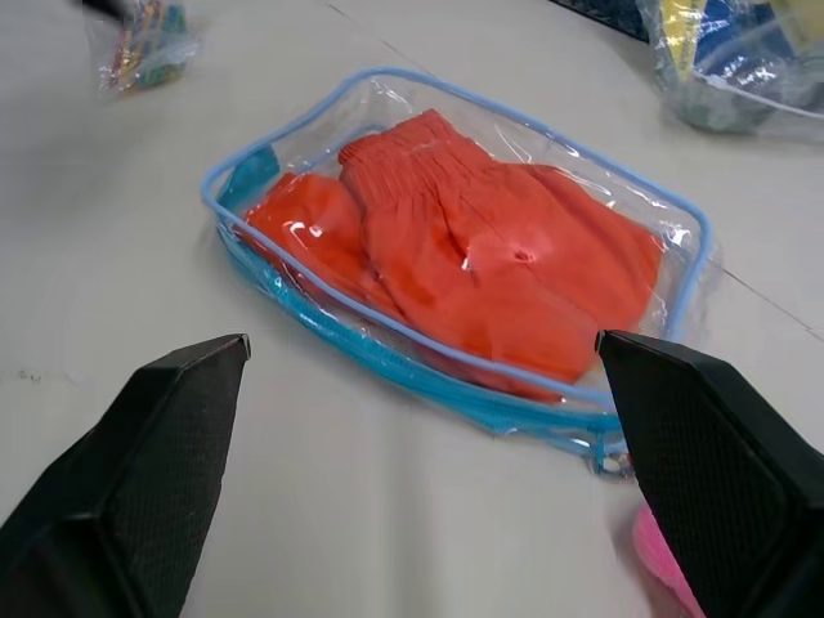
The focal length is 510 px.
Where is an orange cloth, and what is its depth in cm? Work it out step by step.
Pixel: (493, 256)
Edge pixels: (341, 175), (636, 325)
Apparent span = sqrt((636 - 341)^2 + (325 - 175)^2) = 331 px
Real span ≈ 17.7 cm
Distance = focal length * real span / apparent span = 510 * 17.7 / 331 = 27.3 cm
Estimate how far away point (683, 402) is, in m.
0.07
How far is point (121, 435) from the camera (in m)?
0.06
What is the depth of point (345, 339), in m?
0.24
